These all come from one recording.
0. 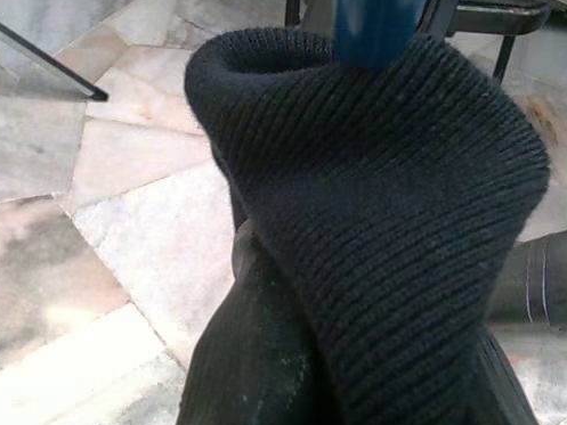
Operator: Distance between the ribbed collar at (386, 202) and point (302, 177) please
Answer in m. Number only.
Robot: 0.012
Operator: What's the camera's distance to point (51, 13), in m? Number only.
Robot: 1.125
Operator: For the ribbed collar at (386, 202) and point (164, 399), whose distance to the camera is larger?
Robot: point (164, 399)
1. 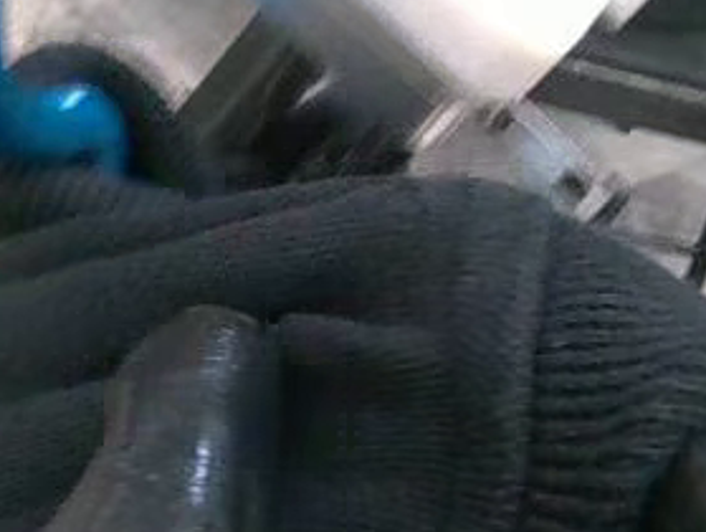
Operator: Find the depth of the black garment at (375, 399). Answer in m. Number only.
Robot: 0.090
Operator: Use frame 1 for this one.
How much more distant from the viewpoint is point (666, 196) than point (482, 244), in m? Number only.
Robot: 1.084
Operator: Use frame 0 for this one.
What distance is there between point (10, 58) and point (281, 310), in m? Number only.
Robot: 1.229
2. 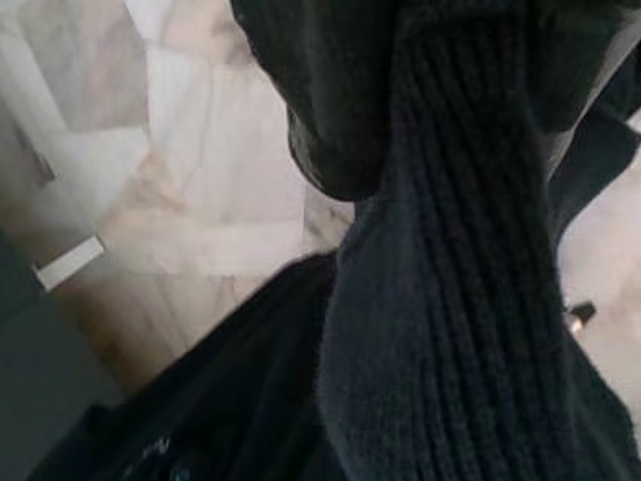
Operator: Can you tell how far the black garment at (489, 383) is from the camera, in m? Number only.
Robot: 0.057
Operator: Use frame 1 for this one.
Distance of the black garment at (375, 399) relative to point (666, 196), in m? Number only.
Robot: 1.147
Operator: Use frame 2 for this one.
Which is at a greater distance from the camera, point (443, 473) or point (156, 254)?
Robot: point (156, 254)
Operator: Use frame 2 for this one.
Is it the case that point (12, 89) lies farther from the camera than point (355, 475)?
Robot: Yes
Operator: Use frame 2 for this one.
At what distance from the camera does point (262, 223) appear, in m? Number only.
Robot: 1.125
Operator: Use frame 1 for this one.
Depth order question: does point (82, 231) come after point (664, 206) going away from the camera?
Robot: No
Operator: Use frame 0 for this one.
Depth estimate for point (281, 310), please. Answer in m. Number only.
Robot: 0.062
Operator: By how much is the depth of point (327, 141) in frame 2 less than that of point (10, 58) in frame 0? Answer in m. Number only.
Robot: 0.981
